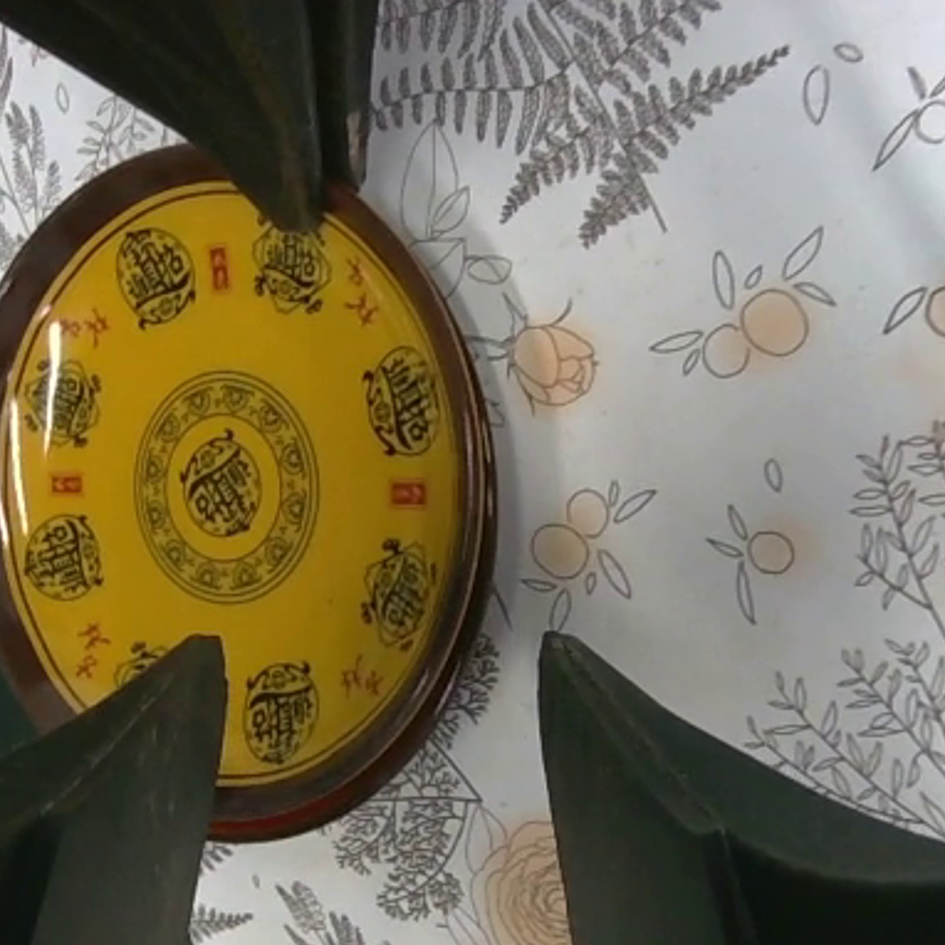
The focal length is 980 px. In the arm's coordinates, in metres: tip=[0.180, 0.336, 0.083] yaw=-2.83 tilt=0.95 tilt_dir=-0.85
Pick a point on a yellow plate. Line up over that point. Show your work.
Yellow plate: pixel (226, 429)
Spot straight below the gripper: (535, 615)
Error right in the image ≈ -0.072 m
Error up in the image ≈ 0.041 m
Image right, in the arm's axes = (cos(yaw), sin(yaw)) = (cos(-2.83), sin(-2.83)) = (-0.952, -0.307)
Image up, in the arm's axes = (-sin(yaw), cos(yaw)) = (0.307, -0.952)
Move = error right × image right + error up × image up = -0.072 × (-0.952, -0.307) + 0.041 × (0.307, -0.952) = (0.081, -0.017) m
New position = tip + move = (0.180, 0.336) + (0.081, -0.017) = (0.261, 0.319) m
Distance to move = √(0.081² + (-0.017)²) = 0.083 m
Lined up before the move (within 0.02 m)? 0.083 ≥ 0.02, so no
